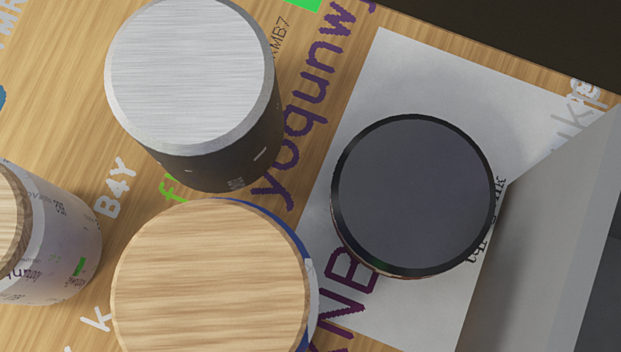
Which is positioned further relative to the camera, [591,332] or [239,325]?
[591,332]

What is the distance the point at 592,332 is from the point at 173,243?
244 mm

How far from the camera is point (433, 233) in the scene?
1.341 feet

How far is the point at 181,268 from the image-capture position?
30.1 cm

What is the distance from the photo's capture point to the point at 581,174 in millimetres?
298

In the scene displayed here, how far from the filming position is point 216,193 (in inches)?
17.45

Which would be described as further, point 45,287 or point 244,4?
point 244,4

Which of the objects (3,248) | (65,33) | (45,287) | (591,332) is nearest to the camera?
(3,248)

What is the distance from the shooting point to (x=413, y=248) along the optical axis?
1.337 feet

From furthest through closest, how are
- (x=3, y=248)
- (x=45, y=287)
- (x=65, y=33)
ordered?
(x=65, y=33)
(x=45, y=287)
(x=3, y=248)

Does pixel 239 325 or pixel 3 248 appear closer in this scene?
pixel 239 325

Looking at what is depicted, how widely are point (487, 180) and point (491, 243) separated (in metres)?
0.041

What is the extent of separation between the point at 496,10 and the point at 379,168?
1.855ft

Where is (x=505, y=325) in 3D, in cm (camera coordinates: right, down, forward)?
(8.0, 6.1, 33.5)

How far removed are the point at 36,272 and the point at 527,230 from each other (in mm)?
216

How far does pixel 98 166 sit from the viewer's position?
0.453m

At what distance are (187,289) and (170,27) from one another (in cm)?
11.9

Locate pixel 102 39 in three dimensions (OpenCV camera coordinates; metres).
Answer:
(-0.119, -0.078, 0.466)

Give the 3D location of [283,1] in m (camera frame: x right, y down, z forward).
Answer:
(-0.016, -0.101, 0.469)

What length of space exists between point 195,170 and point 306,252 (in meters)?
0.084

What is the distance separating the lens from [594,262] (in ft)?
0.890

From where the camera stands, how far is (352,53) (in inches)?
18.22

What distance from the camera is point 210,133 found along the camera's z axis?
342 mm
